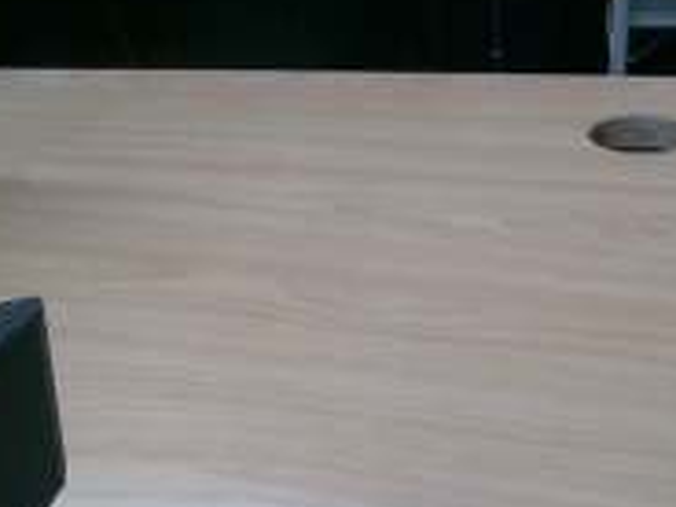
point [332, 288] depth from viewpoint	301 mm.
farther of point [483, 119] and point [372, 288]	Point [483, 119].
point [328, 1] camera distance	1706 mm.
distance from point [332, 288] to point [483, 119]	174 mm.
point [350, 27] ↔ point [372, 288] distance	1635 mm.
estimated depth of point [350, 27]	1844 mm.
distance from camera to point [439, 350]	261 mm.
